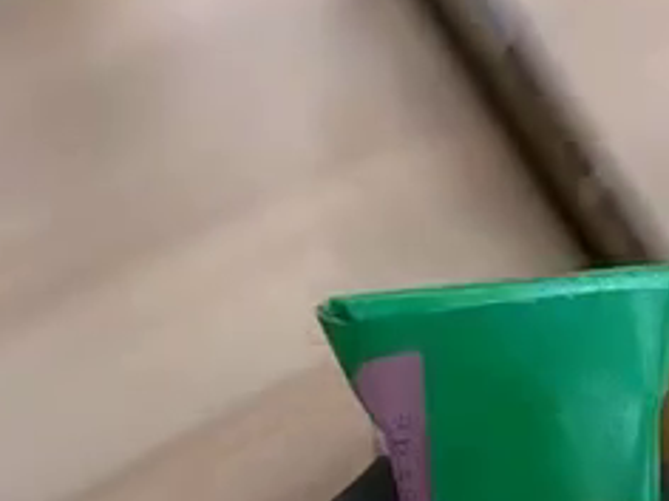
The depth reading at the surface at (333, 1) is 33.3 cm.
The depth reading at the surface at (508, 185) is 31.5 cm.
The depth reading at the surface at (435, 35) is 33.0 cm.
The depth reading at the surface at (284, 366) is 29.1 cm.
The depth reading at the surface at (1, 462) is 27.7 cm.
